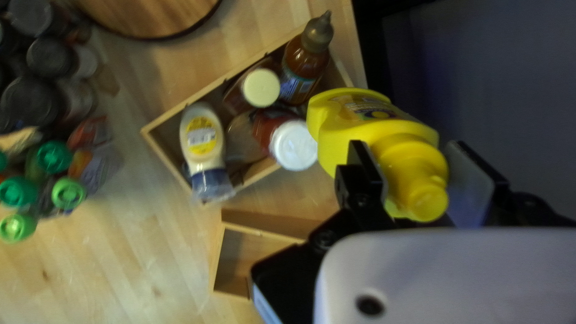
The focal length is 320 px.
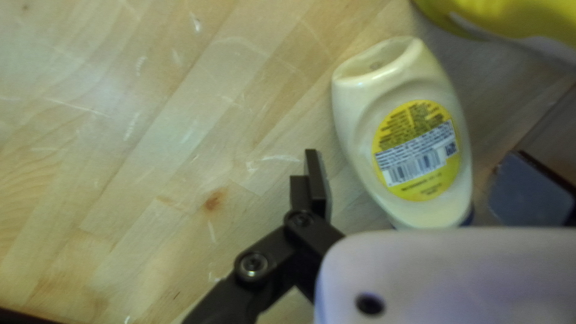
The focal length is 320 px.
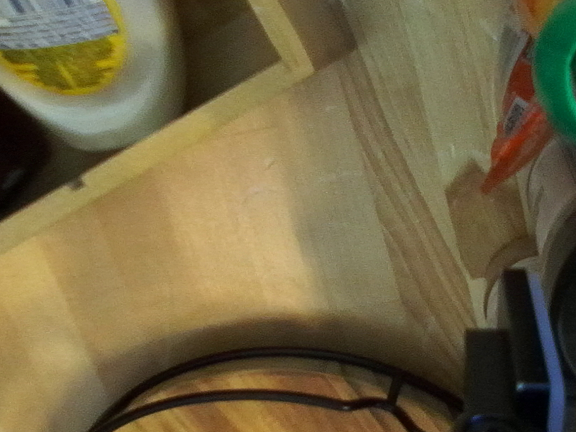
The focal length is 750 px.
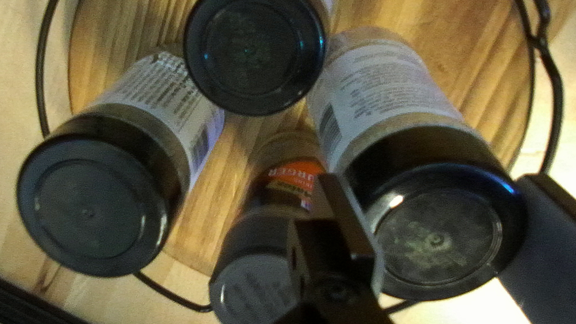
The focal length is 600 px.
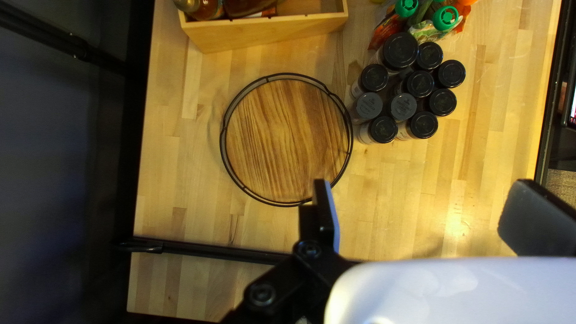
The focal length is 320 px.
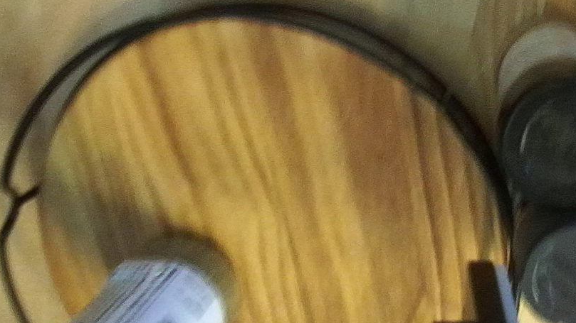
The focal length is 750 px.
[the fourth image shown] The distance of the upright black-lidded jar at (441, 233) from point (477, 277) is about 11 millimeters.
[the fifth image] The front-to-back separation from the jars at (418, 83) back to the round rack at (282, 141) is 92 millimeters.
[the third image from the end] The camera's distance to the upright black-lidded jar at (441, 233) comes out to 132 millimeters.
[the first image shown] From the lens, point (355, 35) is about 523 millimeters away.
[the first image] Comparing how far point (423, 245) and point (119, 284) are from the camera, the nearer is point (423, 245).
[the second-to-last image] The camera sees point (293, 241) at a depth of 621 millimeters.
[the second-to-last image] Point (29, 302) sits 560 millimeters from the camera.
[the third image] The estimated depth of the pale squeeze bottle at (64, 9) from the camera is 228 millimeters.
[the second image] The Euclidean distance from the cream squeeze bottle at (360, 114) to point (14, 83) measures 175 millimeters.
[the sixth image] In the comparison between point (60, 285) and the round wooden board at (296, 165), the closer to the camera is the round wooden board at (296, 165).
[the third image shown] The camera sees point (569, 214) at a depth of 172 millimeters.
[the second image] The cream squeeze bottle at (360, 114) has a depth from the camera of 148 millimeters.
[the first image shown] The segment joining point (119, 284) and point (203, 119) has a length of 331 millimeters.
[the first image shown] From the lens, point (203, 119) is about 453 millimeters away.
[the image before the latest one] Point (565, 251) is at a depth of 114 millimeters.
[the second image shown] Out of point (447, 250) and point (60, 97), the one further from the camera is point (60, 97).
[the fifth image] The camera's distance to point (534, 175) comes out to 606 millimeters.
